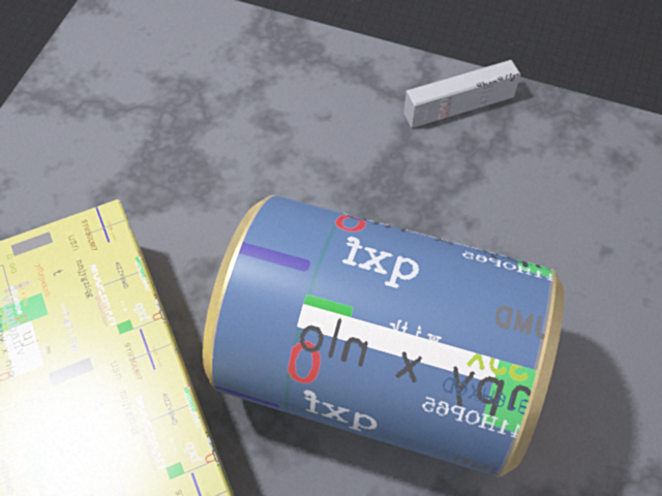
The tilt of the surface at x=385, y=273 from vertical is 85°.
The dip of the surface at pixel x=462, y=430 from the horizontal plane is 62°.
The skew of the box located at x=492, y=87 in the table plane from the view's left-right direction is 20°.
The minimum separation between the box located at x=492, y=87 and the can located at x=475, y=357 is 3.3 inches.
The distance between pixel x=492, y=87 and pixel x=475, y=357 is 6.6 inches.
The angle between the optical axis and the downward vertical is 29°.
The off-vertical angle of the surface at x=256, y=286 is 73°.
